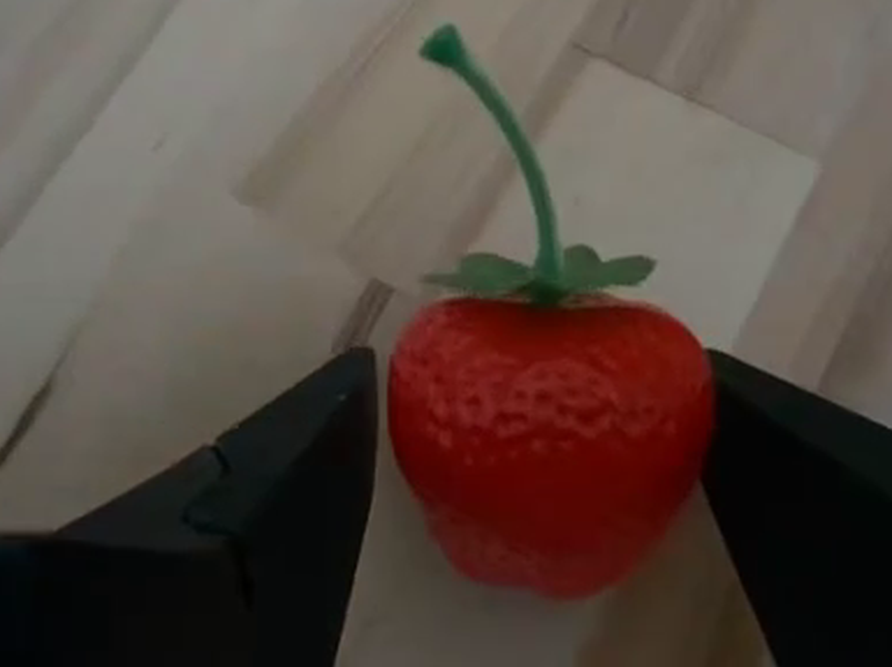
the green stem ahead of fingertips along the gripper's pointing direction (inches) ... 1.5
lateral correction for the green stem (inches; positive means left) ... 0.6
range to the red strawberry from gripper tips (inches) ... 0.9
